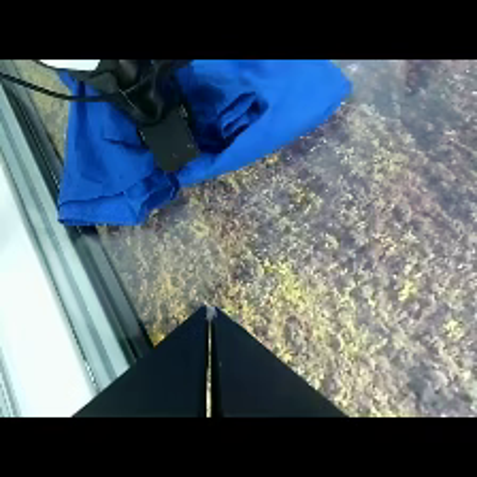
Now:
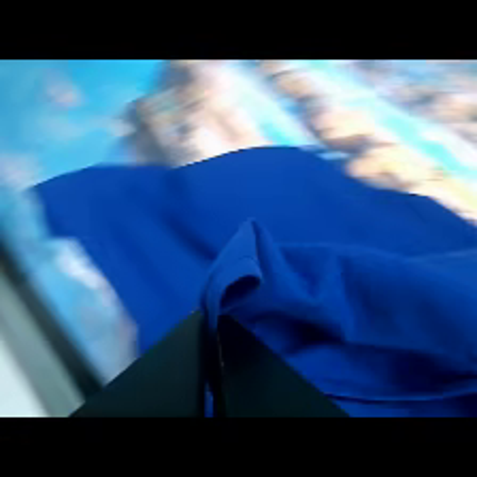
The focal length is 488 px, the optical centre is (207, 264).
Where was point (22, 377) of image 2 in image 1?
[64, 295]
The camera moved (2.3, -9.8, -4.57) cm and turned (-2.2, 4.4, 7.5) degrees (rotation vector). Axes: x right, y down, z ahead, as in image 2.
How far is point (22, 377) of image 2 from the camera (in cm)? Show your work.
Match in image 1: (64, 295)
Lens distortion: small
Without the rotation = (64, 295) rotated by (2.2, -4.4, -7.5) degrees = (27, 298)
Disparity in y = 298 - 377 = -79 px
Pixels from centre = 298 - 264 = 34 px
Depth = (focal length × move down - pixels from centre × move ahead) / disparity = (488 × (-9.8) - 34 × (-4.57)) / (-79) = (-4782.4 - (-155.38)) / (-79) = -4627.02 / (-79) = 58.6 cm
